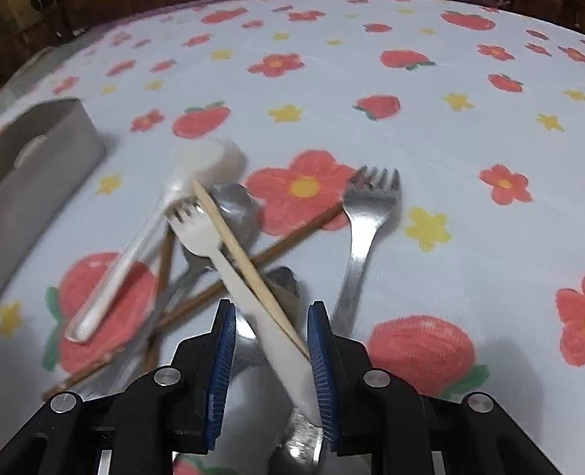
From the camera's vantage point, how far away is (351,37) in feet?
1.11

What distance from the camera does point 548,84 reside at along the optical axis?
0.799 feet

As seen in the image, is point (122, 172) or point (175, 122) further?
point (175, 122)

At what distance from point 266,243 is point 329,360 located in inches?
3.80

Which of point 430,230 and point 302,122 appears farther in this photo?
point 302,122

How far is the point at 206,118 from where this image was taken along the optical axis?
0.876 feet

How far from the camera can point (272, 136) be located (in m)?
0.24

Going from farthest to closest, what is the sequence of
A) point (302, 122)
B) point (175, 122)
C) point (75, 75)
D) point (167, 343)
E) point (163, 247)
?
point (75, 75) → point (175, 122) → point (302, 122) → point (163, 247) → point (167, 343)

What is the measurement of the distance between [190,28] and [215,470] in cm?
57.8

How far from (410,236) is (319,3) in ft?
1.51

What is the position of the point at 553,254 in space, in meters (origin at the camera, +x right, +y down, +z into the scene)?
(0.140, 0.010, 0.145)

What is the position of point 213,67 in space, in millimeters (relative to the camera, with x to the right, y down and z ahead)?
(-84, -186, 337)

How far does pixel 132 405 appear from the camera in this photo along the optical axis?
6.5 cm

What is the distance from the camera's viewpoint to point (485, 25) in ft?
1.13

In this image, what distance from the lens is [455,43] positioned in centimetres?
30.6

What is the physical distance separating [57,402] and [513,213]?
0.704 feet

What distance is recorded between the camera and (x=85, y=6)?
1324 mm
